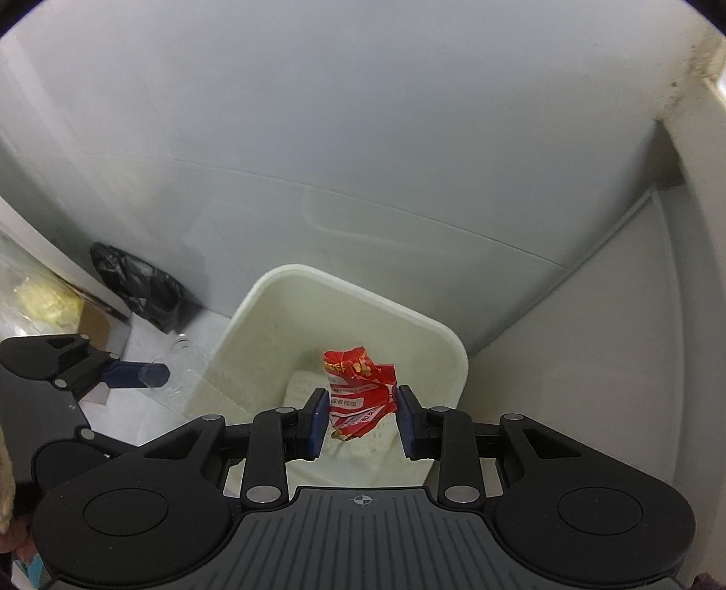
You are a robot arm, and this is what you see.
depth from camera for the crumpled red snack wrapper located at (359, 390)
137 millimeters
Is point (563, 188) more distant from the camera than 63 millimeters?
yes
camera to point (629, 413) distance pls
128 millimeters
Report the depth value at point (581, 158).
123 millimeters
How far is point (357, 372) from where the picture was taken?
138 millimeters
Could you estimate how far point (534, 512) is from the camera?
47 millimeters
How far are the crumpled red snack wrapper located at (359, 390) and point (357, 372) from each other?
8 millimeters
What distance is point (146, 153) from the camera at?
206 millimeters
